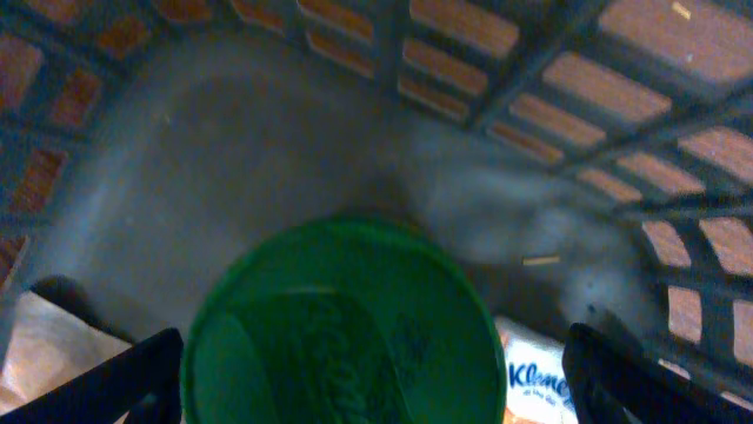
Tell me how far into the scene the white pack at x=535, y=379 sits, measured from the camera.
13.1 cm
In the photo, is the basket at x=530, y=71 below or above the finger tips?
above
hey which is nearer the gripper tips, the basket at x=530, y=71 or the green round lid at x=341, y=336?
the green round lid
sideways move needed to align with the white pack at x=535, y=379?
right by 5.5 cm
